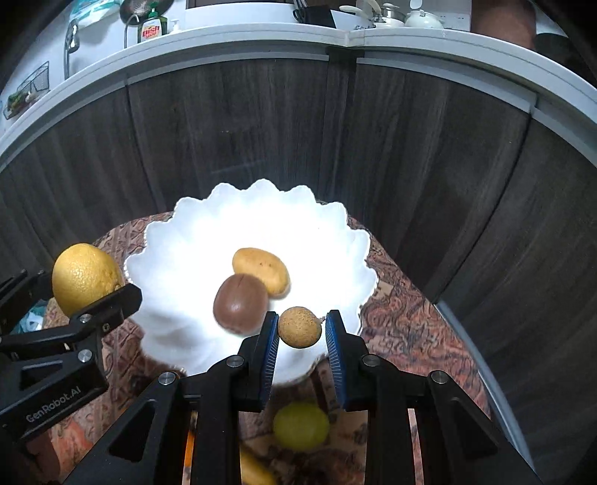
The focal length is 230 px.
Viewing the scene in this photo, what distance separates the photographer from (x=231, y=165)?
44.7 centimetres

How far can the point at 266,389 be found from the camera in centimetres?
7.1

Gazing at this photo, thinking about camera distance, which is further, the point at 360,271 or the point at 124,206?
the point at 124,206

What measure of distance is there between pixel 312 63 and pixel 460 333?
0.559 m

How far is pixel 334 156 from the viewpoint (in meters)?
0.523

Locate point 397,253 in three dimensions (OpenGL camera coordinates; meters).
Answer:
(0.179, 0.005, -0.411)

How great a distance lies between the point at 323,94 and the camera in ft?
1.312

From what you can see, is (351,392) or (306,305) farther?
(306,305)

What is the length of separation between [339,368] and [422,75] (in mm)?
367

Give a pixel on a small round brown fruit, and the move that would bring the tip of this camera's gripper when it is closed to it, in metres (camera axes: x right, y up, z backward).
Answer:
(299, 328), offset (-0.003, 0.002, 0.023)

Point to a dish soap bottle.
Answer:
(151, 29)

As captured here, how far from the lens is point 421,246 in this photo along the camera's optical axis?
1.136 ft

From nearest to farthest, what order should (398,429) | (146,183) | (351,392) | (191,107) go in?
(398,429)
(351,392)
(191,107)
(146,183)

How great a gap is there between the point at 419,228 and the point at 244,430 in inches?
14.37

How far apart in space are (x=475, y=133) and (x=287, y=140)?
37.3 centimetres

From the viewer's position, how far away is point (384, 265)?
12.13 inches

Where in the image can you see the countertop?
(261,38)

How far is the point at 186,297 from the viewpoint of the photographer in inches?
10.04

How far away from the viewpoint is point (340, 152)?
0.506 meters

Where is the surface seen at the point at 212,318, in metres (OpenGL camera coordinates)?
(-0.103, -0.071, -0.242)
